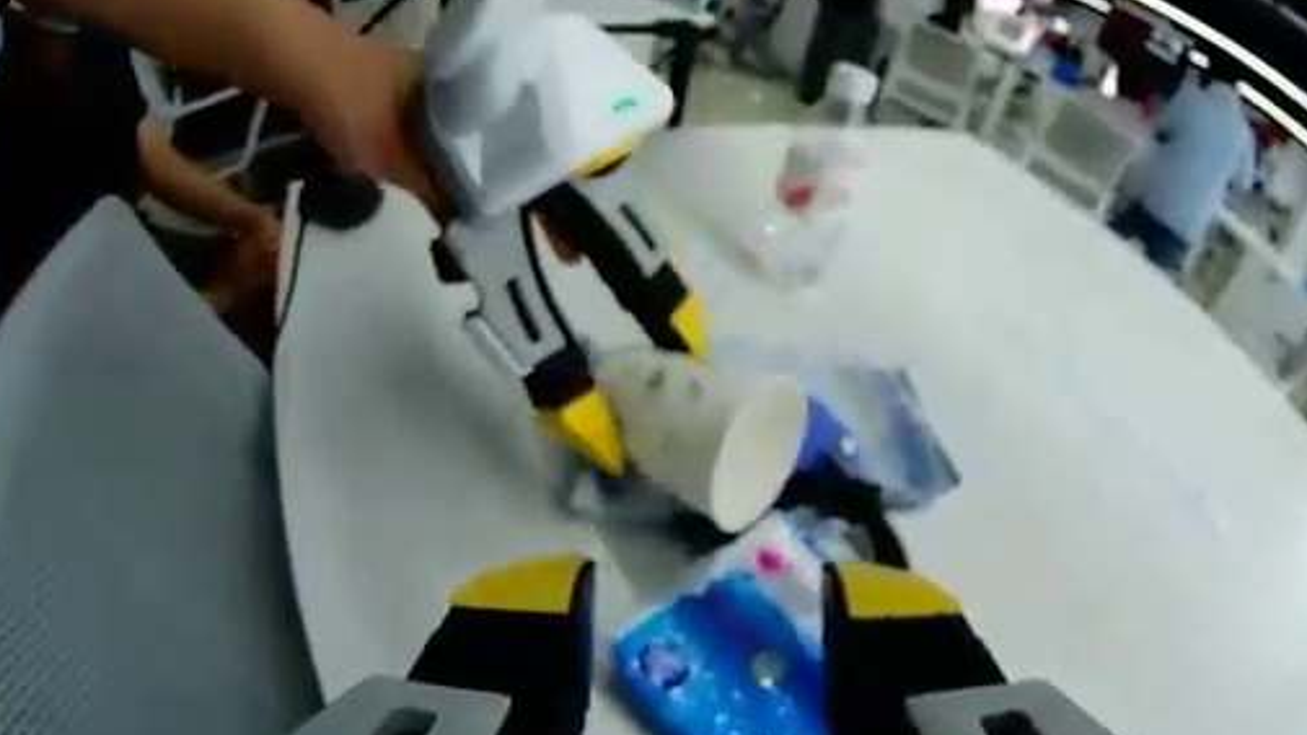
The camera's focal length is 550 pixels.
In terms of distance from the viewer, the bottle is, compared with the cup, farther.
the on-screen vertical direction for getting the cup to the bottle is up
